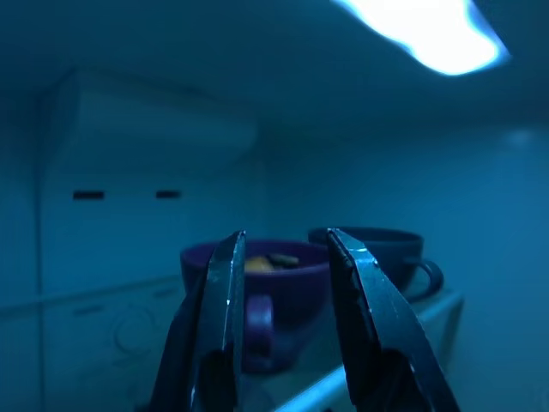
### The point at x=159, y=385 and the point at x=411, y=369: distance, in millimeters? Roughly is fine.
45mm

### Work out how far the point at x=171, y=385 is from the camera's viewpoint. Answer in millimeters. Roughly is fine.
61mm

### i need the depth for the point at x=411, y=369
Answer in millimeters. Roughly is fine.
61mm

### Any idea how far the point at x=195, y=355 is from the point at x=183, y=315, in millimeters? Roughly is fine.
11mm

### Estimate the distance that separates the point at x=159, y=395 and the point at x=381, y=335. Answer in millimeters. Roughly is fine.
42mm

### What distance separates the point at x=159, y=395 from the camera, in millimeters? Roughly is fine.
60mm

### Tell me how far into the scene the point at x=183, y=315 sits, measured from the camera. Answer in millimeters. Roughly is fine.
73mm

